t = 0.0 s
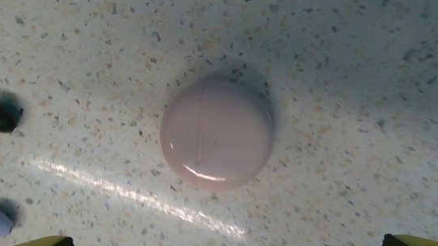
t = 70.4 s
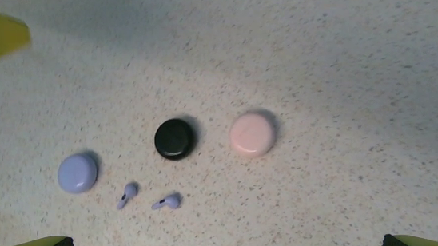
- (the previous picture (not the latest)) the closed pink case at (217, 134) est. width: 0.049 m
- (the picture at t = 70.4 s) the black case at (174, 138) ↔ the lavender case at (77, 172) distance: 0.130 m
